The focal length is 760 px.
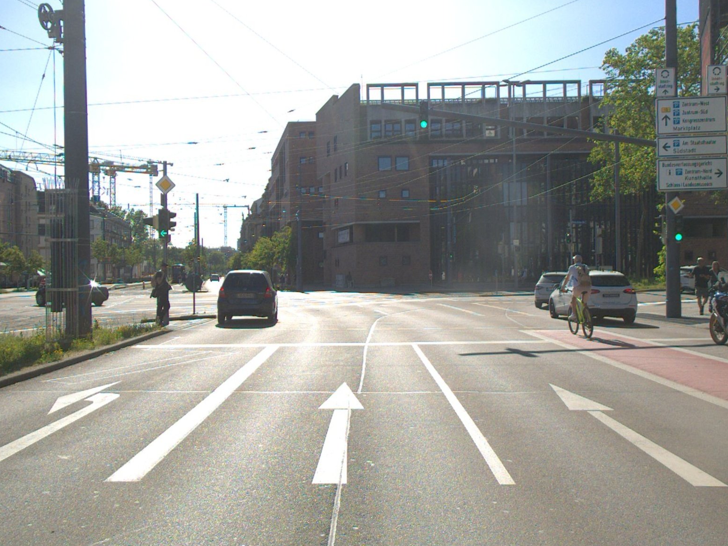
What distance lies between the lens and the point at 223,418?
796 centimetres

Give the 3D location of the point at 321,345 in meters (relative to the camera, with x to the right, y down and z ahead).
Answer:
(-0.87, 1.41, 15.52)

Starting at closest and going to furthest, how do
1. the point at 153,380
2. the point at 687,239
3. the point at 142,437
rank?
the point at 142,437
the point at 153,380
the point at 687,239

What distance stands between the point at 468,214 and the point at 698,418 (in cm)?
5733

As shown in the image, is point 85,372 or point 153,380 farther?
point 85,372

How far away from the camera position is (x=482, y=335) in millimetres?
17802

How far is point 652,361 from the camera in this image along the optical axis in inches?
493

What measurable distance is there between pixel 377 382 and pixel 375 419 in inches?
106

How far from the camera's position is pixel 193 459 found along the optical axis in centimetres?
637

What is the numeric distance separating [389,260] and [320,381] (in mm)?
68491

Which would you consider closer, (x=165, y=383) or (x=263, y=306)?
(x=165, y=383)

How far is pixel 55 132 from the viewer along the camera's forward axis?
14667mm

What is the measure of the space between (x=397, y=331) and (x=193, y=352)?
6294 mm

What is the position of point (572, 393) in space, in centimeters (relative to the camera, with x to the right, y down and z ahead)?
(261, 143, 943)

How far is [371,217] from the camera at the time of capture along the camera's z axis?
3106 inches

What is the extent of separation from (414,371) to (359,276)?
221 feet

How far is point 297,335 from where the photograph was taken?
1791 centimetres

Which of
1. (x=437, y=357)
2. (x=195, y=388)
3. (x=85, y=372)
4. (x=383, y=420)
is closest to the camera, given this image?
(x=383, y=420)

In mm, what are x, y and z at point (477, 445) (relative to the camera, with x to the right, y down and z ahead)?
(984, 1431, 6589)

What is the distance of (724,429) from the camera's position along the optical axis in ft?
23.9

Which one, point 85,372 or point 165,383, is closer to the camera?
point 165,383

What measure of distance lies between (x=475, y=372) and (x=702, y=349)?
549 cm

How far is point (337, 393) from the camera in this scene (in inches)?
376
